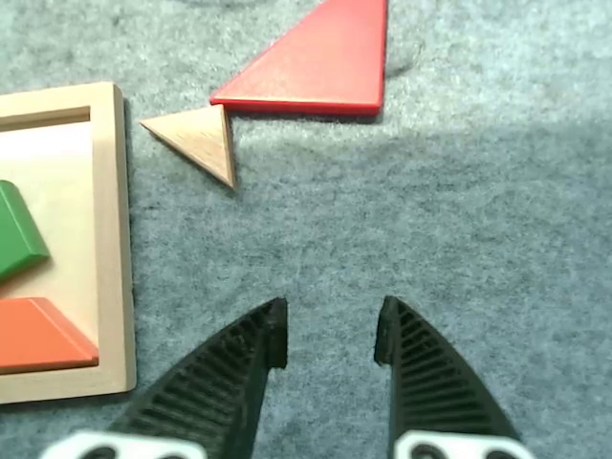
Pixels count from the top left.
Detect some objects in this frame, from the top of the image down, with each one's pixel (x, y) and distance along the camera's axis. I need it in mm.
- red wooden block: [332, 61]; 171 mm
- natural wood triangle: [203, 136]; 168 mm
- wooden tray: [63, 148]; 177 mm
- green wooden block: [22, 247]; 163 mm
- orange wooden block: [34, 336]; 161 mm

